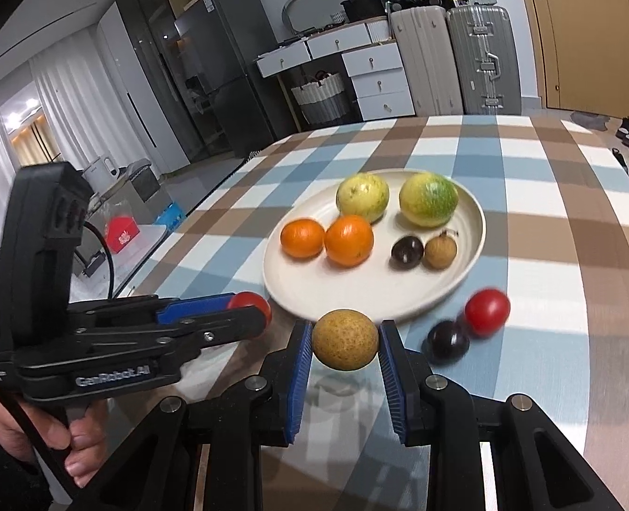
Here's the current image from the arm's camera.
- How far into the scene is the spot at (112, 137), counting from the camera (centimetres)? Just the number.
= 261
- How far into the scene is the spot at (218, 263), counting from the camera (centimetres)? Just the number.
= 34
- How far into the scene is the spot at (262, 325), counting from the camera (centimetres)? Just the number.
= 17
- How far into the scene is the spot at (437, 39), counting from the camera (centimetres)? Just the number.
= 110
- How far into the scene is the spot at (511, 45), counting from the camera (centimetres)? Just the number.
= 89
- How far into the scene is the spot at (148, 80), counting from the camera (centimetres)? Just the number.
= 223
